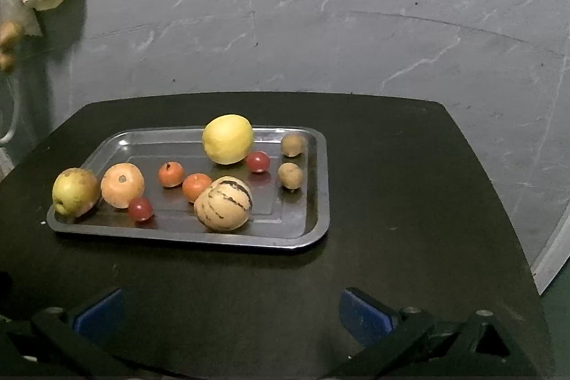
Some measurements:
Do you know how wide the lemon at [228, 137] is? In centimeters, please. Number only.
6.0
